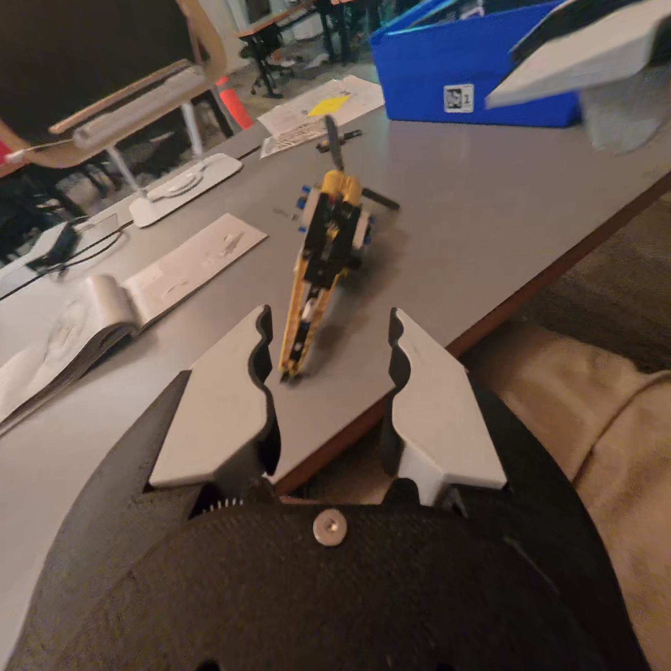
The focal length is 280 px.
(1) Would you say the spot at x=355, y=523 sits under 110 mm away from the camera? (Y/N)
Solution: Y
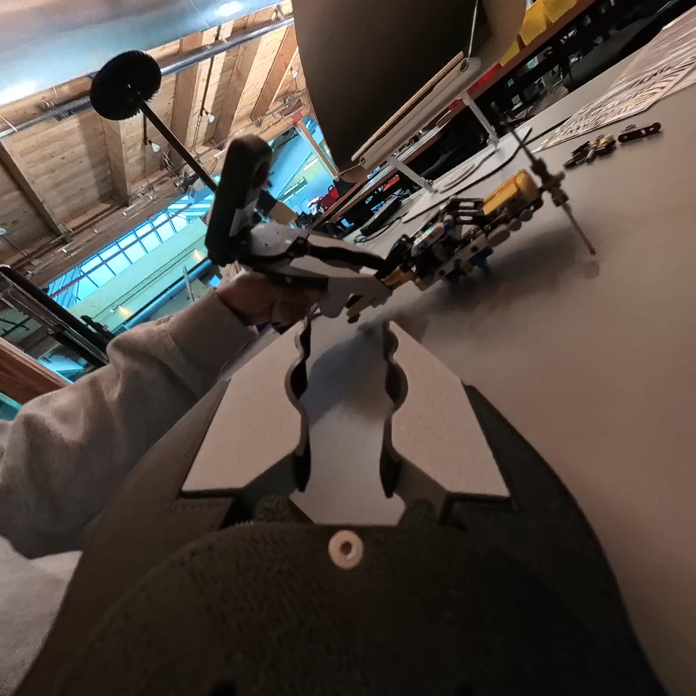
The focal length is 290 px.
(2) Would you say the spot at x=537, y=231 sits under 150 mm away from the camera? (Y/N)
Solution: N
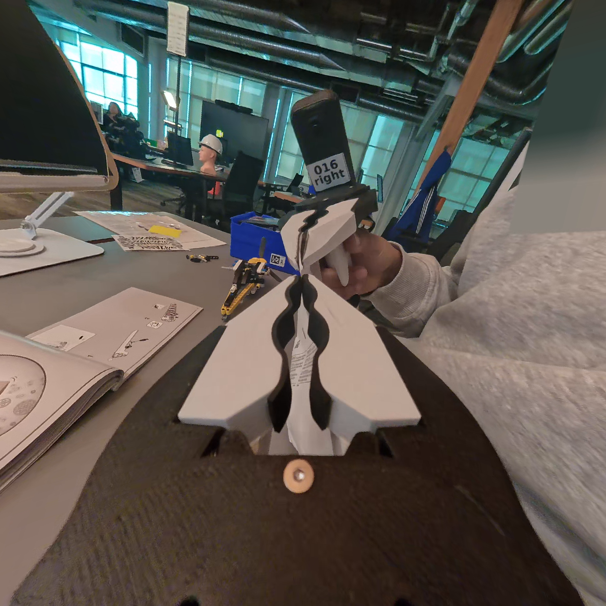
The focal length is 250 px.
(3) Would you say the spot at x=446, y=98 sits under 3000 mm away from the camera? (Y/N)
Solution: N
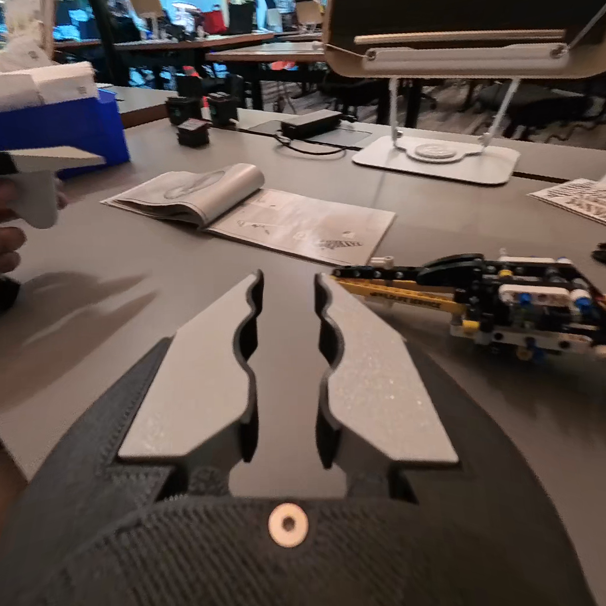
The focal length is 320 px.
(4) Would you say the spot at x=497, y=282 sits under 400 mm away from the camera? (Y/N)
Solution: Y
